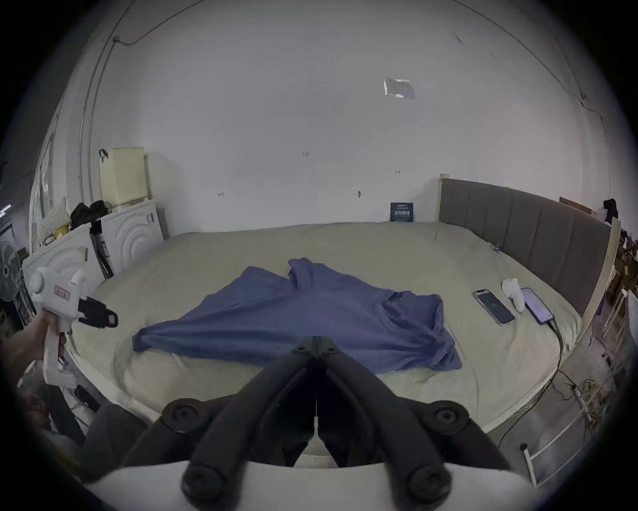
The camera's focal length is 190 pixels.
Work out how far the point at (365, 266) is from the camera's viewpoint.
I'd say 0.613 meters.
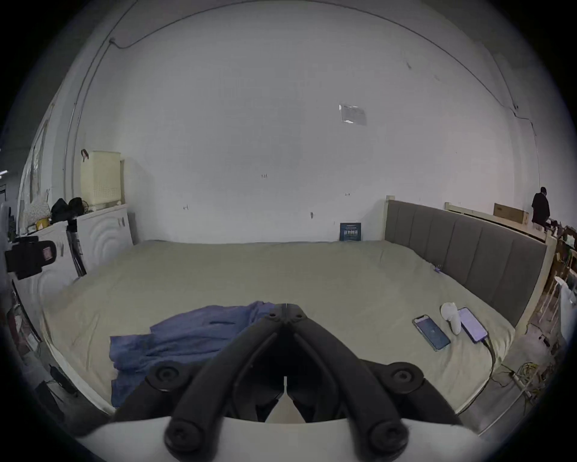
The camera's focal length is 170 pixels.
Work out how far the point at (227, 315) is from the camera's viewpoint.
I'd say 0.393 meters.
